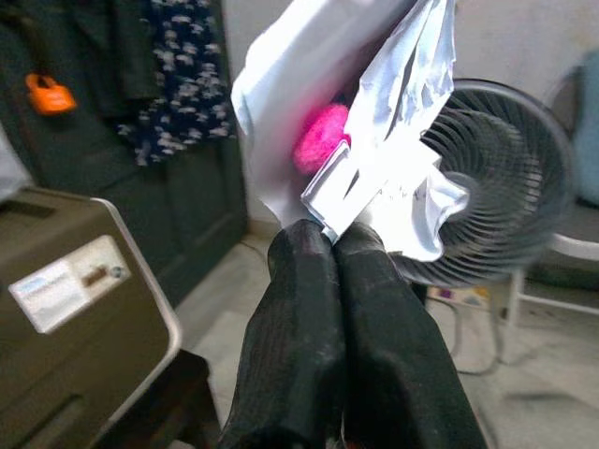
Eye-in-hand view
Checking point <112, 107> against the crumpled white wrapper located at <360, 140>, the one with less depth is the crumpled white wrapper located at <360, 140>.
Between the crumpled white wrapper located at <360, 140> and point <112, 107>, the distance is 988 mm.
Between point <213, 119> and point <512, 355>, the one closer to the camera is point <512, 355>.
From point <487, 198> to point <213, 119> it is 966 mm.
